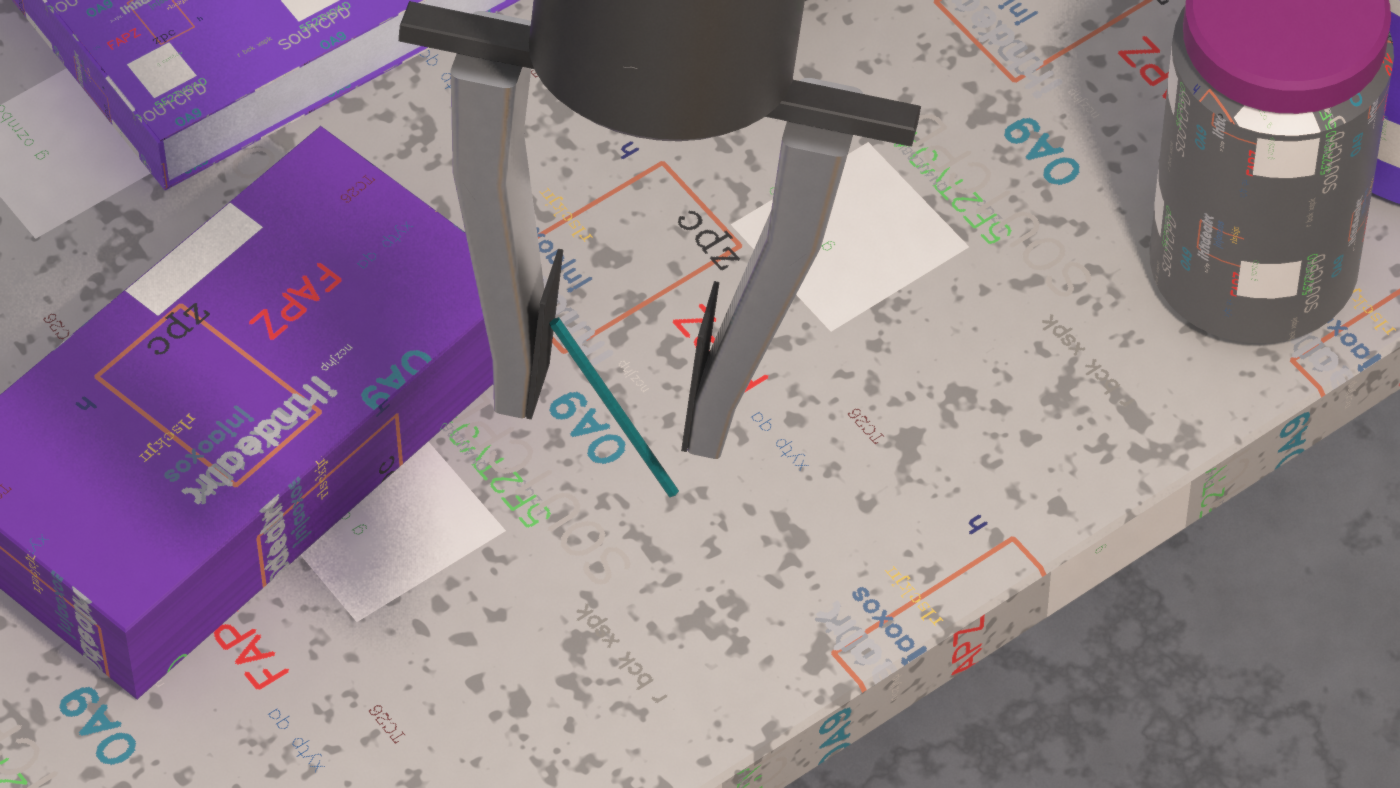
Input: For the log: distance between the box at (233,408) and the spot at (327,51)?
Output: ~0.15 m
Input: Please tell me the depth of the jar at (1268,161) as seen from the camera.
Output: ~1.58 m
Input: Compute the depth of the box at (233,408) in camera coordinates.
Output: ~1.60 m
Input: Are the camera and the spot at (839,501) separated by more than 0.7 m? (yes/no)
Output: yes
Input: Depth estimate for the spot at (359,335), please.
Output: ~1.62 m
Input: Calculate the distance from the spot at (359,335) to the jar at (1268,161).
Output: ~0.28 m
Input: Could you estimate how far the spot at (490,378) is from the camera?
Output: ~1.65 m
